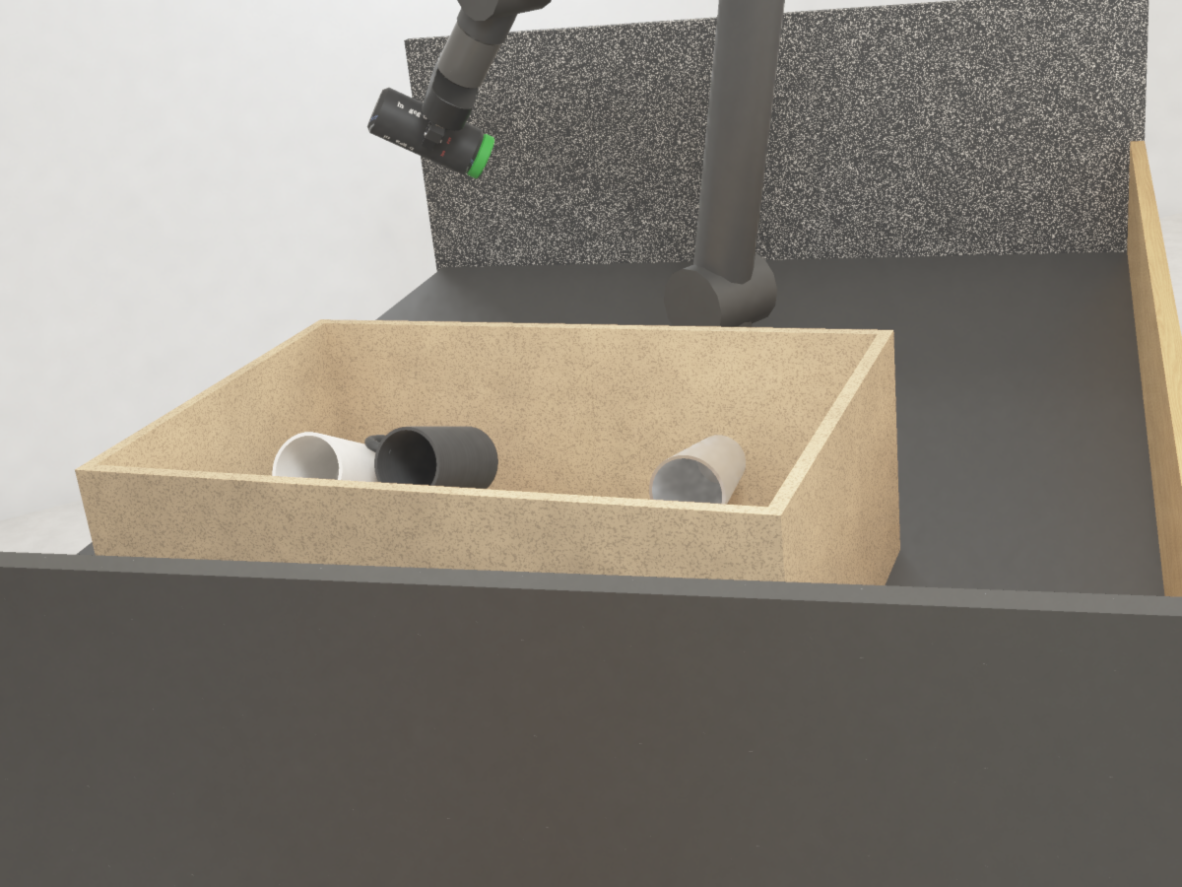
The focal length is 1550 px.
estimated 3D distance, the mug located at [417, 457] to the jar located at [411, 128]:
0.61 m.
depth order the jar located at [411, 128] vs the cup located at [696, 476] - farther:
The jar.
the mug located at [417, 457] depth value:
1.48 m.
